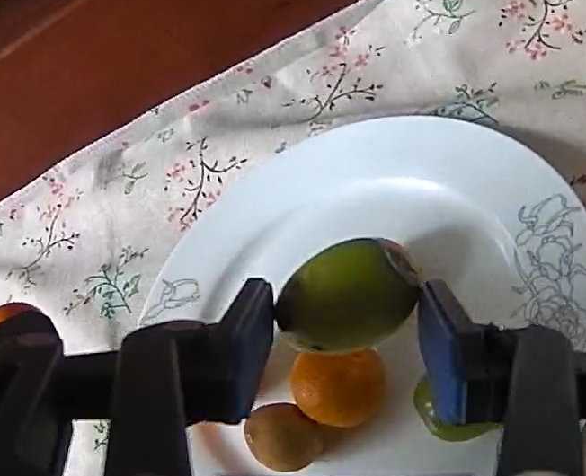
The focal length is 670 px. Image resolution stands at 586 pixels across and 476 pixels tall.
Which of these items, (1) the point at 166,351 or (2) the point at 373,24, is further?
(2) the point at 373,24

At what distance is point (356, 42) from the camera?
366mm

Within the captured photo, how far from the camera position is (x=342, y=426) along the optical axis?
22.9cm

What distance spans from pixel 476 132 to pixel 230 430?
16.1 cm

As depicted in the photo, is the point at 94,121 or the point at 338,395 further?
the point at 94,121

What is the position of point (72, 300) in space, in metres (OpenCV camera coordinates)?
(-0.123, 0.037, 0.360)

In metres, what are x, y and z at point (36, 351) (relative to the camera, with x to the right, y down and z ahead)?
(-0.037, 0.017, 0.091)

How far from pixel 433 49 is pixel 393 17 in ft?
0.13

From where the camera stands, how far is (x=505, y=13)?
315 mm

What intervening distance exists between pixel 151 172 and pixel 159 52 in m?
0.07

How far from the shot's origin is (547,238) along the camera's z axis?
23.4 cm

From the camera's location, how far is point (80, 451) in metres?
0.30

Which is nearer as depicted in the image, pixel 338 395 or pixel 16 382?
pixel 16 382

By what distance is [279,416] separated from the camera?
0.23 metres

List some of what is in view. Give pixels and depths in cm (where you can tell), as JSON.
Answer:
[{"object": "green fruit", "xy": [424, 410]}, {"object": "brown fruit", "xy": [283, 437], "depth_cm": 22.8}]

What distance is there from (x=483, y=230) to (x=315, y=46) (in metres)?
0.17

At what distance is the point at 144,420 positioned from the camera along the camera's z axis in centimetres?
7.5

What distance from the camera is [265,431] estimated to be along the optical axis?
231 mm
